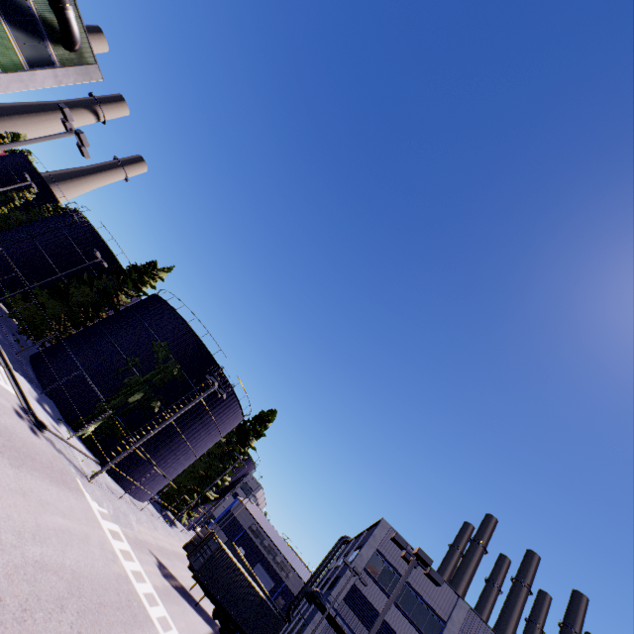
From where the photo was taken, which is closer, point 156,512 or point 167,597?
point 167,597

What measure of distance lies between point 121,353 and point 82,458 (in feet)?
29.6

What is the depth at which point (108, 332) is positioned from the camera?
30.3 metres

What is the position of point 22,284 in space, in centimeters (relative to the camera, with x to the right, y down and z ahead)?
(-3303, -361, 3553)

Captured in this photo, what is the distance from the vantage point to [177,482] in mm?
38406

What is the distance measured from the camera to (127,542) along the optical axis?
2017 centimetres

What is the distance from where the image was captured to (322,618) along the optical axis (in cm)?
2372

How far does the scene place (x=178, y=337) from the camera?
30812 mm

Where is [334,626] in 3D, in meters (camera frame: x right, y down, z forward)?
(1.31, 23.45, 24.02)

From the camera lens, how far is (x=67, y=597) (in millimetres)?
11078

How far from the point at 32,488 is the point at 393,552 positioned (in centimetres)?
2771

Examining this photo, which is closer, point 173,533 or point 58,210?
point 173,533

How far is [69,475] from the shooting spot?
19.0m

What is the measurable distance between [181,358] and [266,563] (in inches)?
2321

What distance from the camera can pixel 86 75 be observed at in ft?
72.3

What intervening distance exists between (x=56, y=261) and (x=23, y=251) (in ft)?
11.2

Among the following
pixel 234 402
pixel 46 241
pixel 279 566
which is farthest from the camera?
pixel 279 566

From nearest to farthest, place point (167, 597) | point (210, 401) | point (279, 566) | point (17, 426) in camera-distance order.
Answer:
1. point (17, 426)
2. point (167, 597)
3. point (210, 401)
4. point (279, 566)

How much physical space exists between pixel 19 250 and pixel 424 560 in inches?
1915

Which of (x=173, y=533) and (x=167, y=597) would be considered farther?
(x=173, y=533)

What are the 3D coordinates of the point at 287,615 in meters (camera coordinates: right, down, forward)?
(-3.85, 39.40, 41.81)

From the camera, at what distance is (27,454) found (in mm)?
15766

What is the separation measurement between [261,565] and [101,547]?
208 feet
